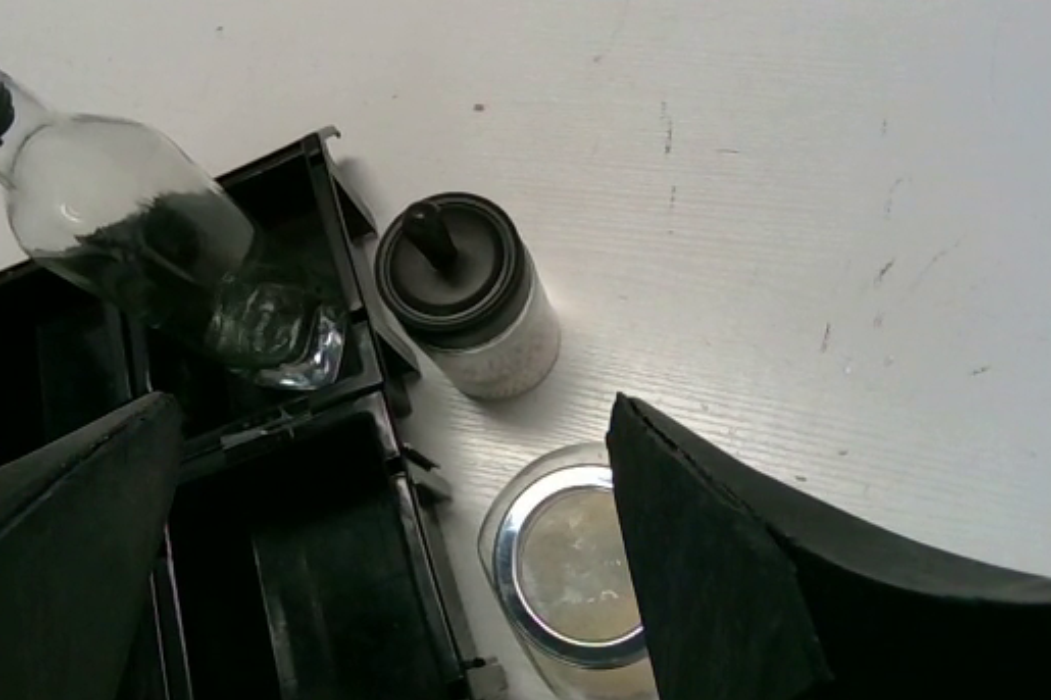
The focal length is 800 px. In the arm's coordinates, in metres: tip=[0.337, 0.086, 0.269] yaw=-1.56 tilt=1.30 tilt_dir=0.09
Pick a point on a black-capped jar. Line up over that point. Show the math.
Black-capped jar: at (468, 292)
Where the gripper would land: (527, 532)
Error right in the picture ≈ -0.019 m
Error up in the picture ≈ 0.092 m
Picture right, in the arm's axes = (cos(yaw), sin(yaw)) = (cos(-1.56), sin(-1.56)) = (0.011, -1.000)
Picture up, in the arm's axes = (-sin(yaw), cos(yaw)) = (1.000, 0.011)
Move = error right × picture right + error up × picture up = -0.019 × (0.011, -1.000) + 0.092 × (1.000, 0.011) = (0.092, 0.020) m
Target = tip + move = (0.337, 0.086) + (0.092, 0.020) = (0.429, 0.106) m
Distance to move = √(0.092² + 0.020²) = 0.094 m
Lined up to begin with (within 0.02 m)? 0.094 ≥ 0.02, so no
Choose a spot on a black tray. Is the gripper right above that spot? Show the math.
Black tray: at (35, 284)
Where the gripper would land: (527, 532)
Error right in the picture ≈ -0.301 m
Error up in the picture ≈ 0.162 m
Picture right, in the arm's axes = (cos(yaw), sin(yaw)) = (cos(-1.56), sin(-1.56)) = (0.011, -1.000)
Picture up, in the arm's axes = (-sin(yaw), cos(yaw)) = (1.000, 0.011)
Move = error right × picture right + error up × picture up = -0.301 × (0.011, -1.000) + 0.162 × (1.000, 0.011) = (0.159, 0.303) m
Target = tip + move = (0.337, 0.086) + (0.159, 0.303) = (0.496, 0.389) m
Distance to move = √(0.159² + 0.303²) = 0.342 m
Lined up (within 0.02 m)? 0.342 ≥ 0.02, so no
